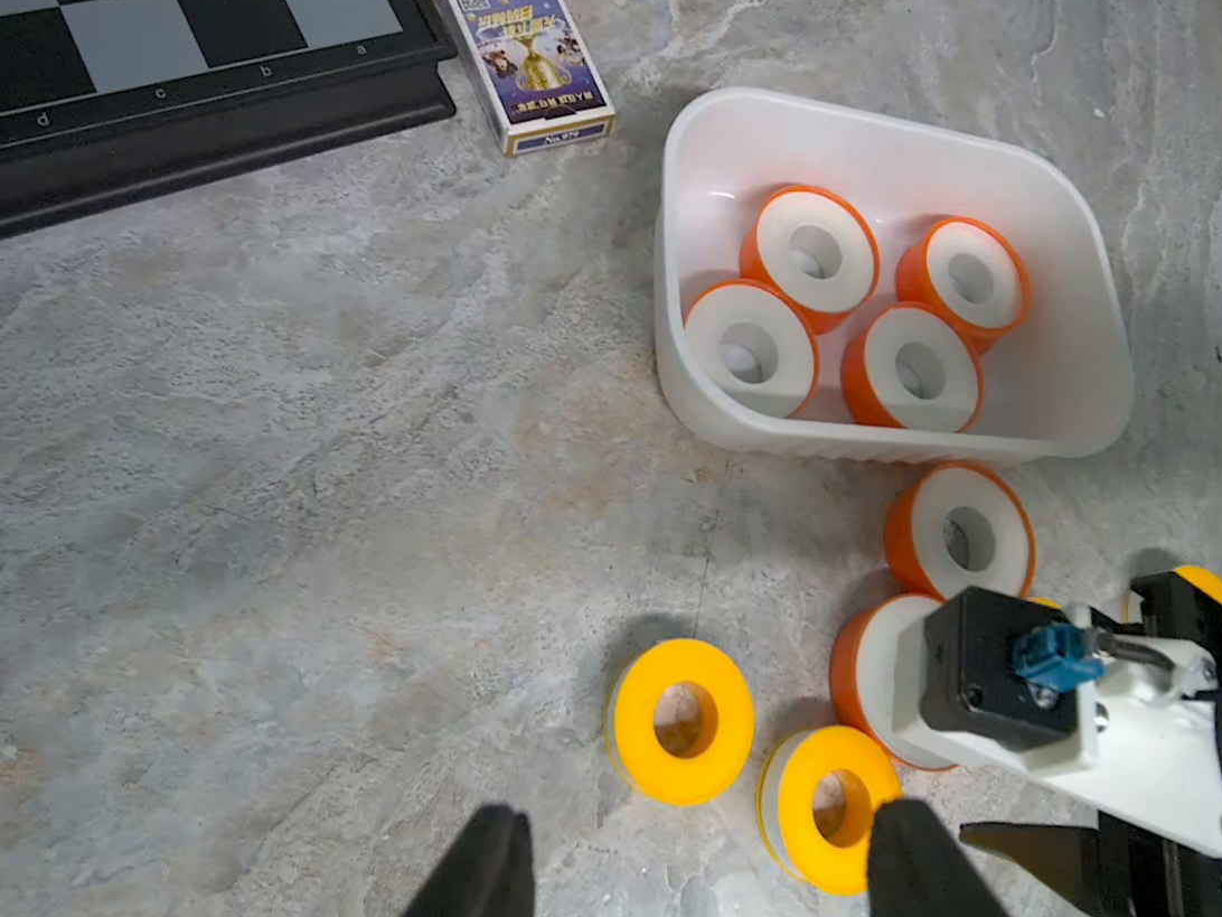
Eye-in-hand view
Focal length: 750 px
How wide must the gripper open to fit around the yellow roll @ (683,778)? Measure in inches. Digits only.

2.3

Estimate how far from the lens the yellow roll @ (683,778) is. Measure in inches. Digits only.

11.9

